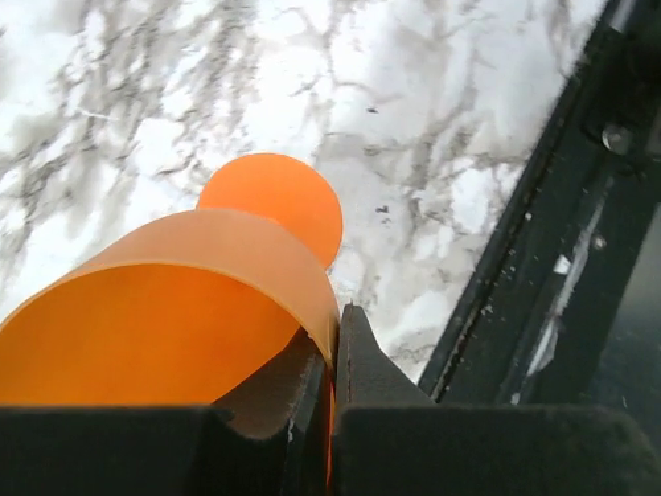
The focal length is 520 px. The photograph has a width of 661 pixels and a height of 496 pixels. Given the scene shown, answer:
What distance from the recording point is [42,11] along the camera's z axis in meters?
0.36

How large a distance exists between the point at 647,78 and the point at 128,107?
0.44 meters

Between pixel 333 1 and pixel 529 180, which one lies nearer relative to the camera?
pixel 333 1

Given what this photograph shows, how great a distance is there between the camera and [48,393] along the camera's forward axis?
128 millimetres

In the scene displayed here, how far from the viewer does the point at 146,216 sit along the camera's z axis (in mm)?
366

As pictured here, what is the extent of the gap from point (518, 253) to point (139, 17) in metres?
0.35

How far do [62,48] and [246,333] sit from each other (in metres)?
0.29

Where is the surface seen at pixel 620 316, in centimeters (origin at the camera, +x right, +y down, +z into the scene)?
(26.6, 6.3, 45.6)

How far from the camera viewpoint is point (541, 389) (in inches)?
17.02

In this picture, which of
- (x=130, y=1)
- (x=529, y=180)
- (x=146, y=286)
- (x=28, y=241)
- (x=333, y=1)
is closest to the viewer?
(x=146, y=286)

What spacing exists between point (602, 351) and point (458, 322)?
14.6 cm

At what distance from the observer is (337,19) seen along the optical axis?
0.41m

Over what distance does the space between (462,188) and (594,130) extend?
0.484 feet

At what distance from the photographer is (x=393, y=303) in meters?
0.41

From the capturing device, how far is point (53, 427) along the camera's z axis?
34 mm

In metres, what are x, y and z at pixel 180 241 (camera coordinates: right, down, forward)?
(-0.033, -0.001, 0.118)

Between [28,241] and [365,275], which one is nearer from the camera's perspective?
[28,241]

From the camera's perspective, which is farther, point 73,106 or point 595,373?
point 595,373

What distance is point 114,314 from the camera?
150mm

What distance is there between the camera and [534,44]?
45.1 cm

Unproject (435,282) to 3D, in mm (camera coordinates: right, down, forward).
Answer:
(85, 28, 416)

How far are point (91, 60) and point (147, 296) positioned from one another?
0.891 ft

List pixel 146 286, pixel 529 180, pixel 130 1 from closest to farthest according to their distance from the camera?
pixel 146 286, pixel 130 1, pixel 529 180
